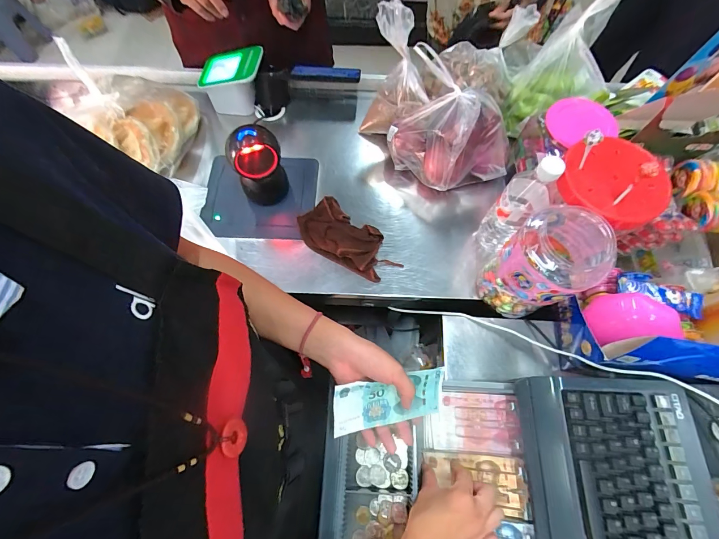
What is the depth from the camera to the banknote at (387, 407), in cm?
41.9
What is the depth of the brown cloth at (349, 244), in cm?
64.6
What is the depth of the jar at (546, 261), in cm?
51.7
